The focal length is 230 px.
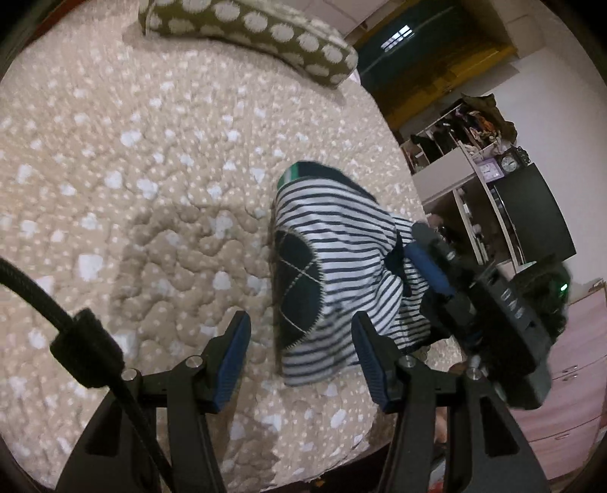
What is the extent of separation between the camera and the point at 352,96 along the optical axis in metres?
0.423

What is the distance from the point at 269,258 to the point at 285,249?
0.029m

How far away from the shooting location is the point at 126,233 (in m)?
0.108

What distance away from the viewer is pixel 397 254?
193 millimetres

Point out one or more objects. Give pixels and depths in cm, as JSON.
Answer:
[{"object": "striped pants", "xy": [334, 258], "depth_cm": 14.4}]

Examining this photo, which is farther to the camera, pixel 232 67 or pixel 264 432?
pixel 232 67

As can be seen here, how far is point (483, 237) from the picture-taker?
45.68 inches

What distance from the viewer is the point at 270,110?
233 millimetres

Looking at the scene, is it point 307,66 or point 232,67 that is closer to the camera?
point 232,67

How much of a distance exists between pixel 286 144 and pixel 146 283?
0.614ft

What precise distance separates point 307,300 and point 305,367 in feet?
0.131

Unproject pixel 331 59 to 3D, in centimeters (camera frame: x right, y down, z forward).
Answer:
(5.1, -33.9, 29.6)

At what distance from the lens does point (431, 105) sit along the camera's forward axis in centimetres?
172.1

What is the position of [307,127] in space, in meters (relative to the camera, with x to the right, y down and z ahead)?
(0.008, -0.162, 0.264)

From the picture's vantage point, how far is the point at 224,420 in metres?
0.105

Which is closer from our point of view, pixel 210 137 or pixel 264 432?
pixel 264 432

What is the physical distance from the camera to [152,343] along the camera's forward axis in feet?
0.326

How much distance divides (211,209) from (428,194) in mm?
1650
